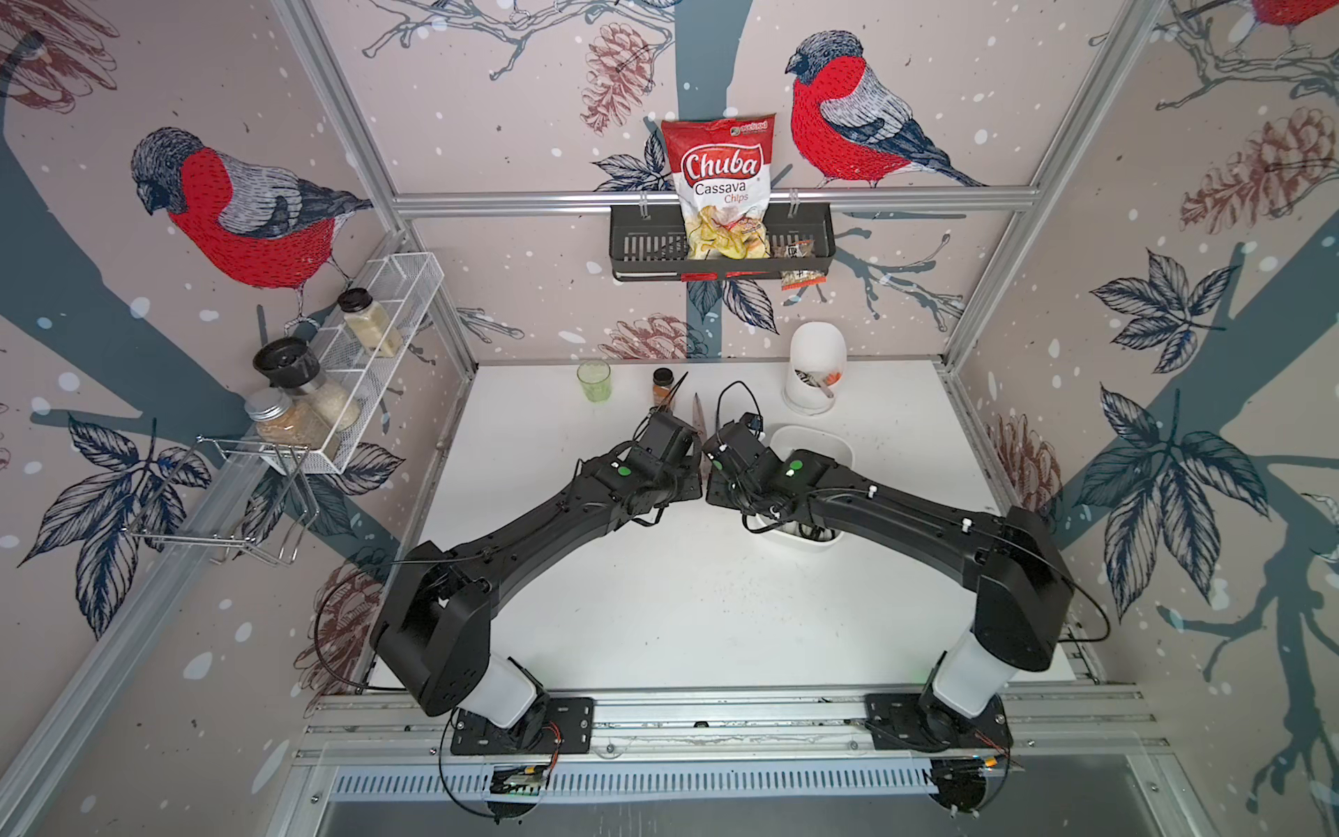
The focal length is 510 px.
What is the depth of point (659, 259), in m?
1.072
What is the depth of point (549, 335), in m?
1.228
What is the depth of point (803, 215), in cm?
94.3
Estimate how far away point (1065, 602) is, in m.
0.479
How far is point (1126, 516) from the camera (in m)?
0.790
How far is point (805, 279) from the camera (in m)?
0.916
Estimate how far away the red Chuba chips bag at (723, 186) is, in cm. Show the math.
Endpoints: (676, 186), (770, 186)
True span ≈ 15.6 cm
Span in the image = 770 - 676 = 94 px
Distance = focal length * true span / span in the image = 510 * 15.6 / 94 = 84.6 cm
